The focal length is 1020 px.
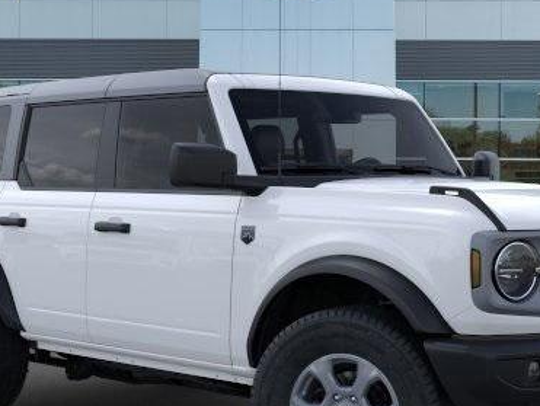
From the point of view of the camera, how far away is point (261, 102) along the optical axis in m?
5.29

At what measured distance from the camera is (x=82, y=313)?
553 cm

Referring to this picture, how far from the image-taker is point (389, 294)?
412cm

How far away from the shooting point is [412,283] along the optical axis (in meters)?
4.17

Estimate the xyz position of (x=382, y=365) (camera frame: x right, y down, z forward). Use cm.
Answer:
(46, 66, 416)

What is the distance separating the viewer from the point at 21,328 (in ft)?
19.5

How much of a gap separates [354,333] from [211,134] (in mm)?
1443

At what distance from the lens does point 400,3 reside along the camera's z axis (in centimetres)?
2699

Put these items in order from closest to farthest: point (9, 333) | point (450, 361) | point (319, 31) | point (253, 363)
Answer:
point (450, 361) → point (253, 363) → point (9, 333) → point (319, 31)

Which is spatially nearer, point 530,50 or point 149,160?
point 149,160

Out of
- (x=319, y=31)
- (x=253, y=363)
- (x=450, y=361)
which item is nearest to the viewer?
(x=450, y=361)

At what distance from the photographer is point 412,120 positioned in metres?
5.86

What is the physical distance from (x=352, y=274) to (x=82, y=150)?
2185 mm

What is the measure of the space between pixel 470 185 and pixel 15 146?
2.82 metres

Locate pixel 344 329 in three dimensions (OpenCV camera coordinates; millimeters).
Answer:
(309, 525, 4247)

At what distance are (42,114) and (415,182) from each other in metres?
2.41

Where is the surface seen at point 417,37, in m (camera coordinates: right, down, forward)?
(3.91, -4.42, 26.99)

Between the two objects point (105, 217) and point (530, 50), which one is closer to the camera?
point (105, 217)

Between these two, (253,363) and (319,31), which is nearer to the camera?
(253,363)

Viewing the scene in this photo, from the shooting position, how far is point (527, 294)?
13.2 feet

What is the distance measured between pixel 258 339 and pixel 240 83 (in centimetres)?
136

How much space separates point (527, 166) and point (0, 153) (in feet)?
72.4

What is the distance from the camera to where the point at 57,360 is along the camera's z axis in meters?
6.08
